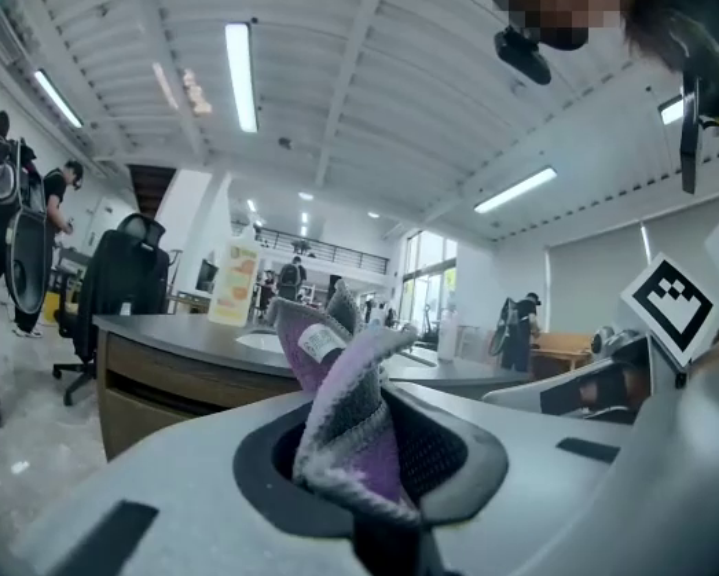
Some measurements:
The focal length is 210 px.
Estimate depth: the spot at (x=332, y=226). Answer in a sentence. The estimated depth of the spot at (x=332, y=226) from the camera is 4.31 m.
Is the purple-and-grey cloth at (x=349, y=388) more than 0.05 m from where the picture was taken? Yes
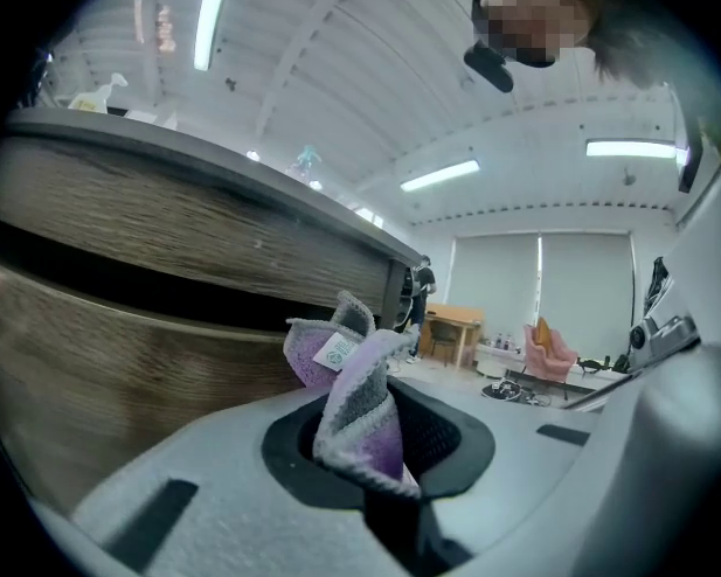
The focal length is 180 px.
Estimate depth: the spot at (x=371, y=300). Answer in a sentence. The estimated depth of the spot at (x=371, y=300) from the camera is 0.14 m.
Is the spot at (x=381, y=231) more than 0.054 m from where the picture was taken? Yes
